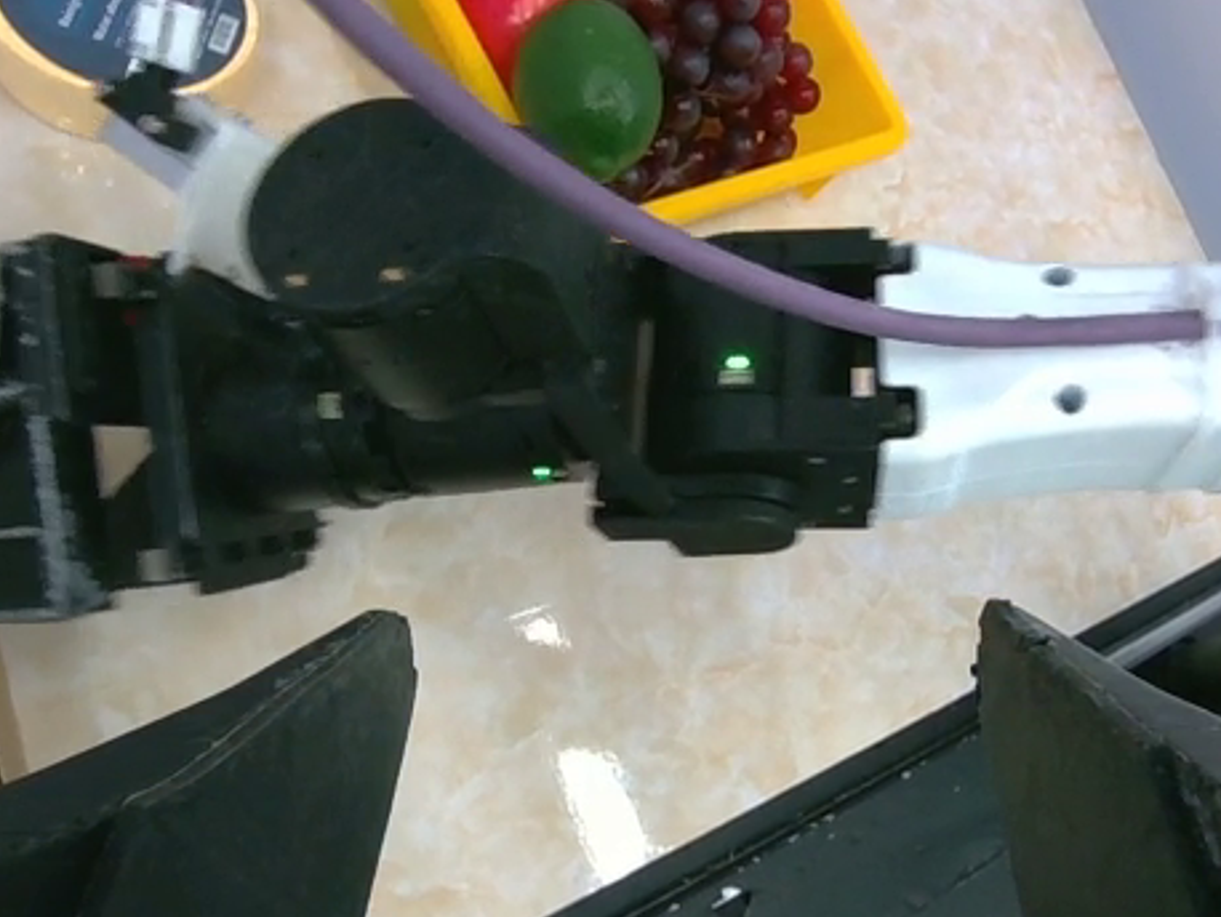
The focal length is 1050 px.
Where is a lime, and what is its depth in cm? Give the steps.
Location: (590, 83)
Edge pixels: (527, 37), (653, 126)
Span in pixels = sqrt((653 - 527)**2 + (126 - 37)**2) = 154 px
Physical span ~ 6.7 cm
Distance from the camera = focal length * physical span / span in pixels = 1050 * 6.7 / 154 = 45.7 cm
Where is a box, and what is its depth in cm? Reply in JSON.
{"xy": [857, 129], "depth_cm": 61.0}
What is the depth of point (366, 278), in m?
0.214
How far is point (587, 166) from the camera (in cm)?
45.7
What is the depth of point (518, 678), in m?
0.463
